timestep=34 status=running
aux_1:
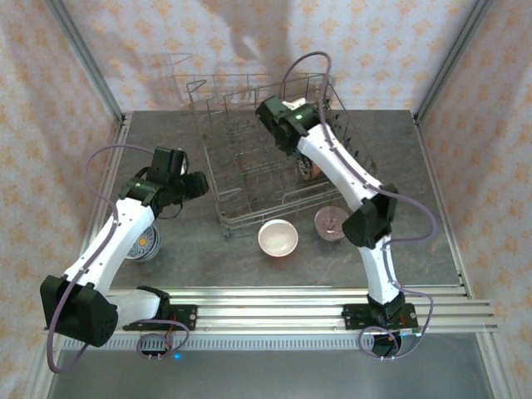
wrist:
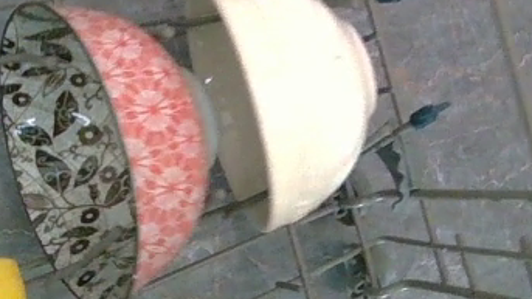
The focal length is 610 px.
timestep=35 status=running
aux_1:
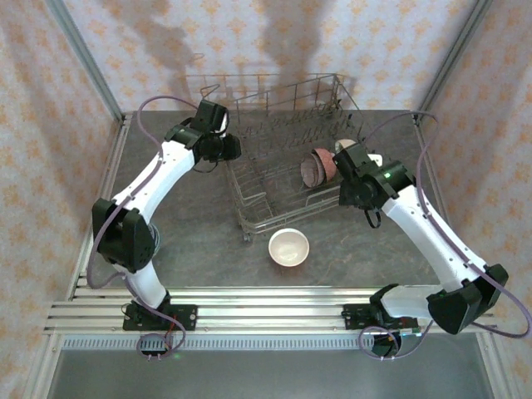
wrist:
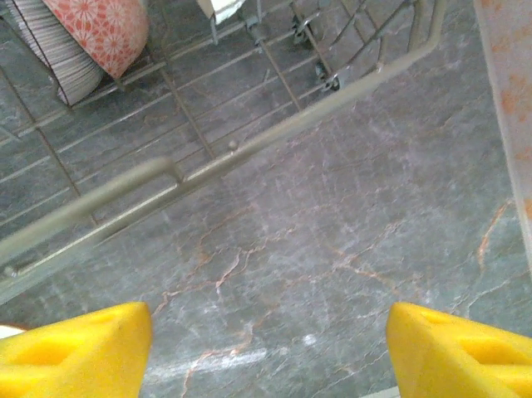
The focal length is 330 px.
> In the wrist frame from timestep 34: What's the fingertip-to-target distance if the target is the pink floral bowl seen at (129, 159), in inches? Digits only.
4.1
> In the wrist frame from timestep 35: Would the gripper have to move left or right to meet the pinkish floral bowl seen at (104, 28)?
left
